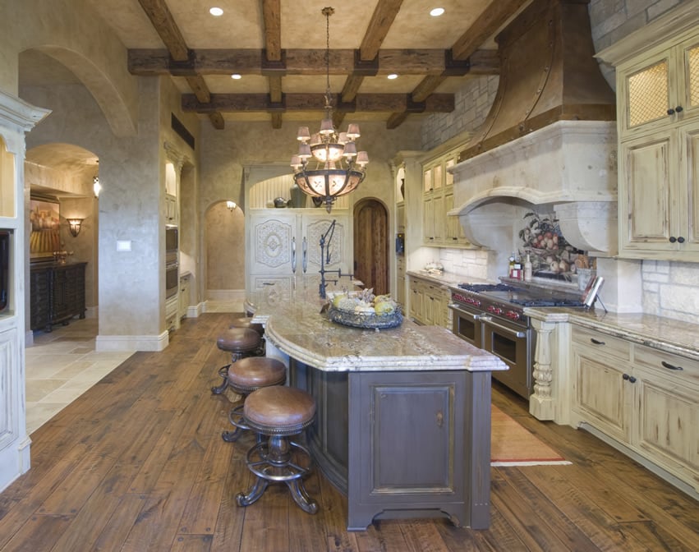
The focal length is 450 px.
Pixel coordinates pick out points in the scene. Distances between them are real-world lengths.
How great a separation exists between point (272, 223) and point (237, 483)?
20.6 feet

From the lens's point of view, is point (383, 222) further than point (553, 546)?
Yes

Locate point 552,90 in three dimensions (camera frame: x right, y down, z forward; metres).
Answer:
(1.64, -1.50, 3.63)

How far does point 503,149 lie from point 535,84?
23.3 inches

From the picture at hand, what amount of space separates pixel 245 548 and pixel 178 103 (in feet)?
21.7

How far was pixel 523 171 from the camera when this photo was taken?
393 cm

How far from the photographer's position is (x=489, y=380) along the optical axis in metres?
2.10

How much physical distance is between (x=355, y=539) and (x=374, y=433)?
20.0 inches

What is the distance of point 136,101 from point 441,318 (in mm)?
4866

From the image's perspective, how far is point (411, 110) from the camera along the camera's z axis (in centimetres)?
720

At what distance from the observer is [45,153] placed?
251 inches

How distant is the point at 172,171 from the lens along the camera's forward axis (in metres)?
6.85

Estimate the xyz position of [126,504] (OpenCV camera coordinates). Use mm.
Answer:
(-1207, 1236, 2430)

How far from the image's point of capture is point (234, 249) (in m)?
11.3

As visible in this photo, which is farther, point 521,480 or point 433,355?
point 521,480

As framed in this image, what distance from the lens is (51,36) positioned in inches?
143

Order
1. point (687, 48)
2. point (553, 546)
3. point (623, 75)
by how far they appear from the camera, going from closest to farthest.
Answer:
point (553, 546)
point (687, 48)
point (623, 75)

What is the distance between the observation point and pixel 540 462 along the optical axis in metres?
2.89

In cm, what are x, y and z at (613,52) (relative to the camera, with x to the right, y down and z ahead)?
(182, -154, 310)

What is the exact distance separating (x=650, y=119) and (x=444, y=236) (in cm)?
379

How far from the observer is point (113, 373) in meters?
4.91

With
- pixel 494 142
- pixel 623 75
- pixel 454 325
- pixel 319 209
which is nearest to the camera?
pixel 623 75
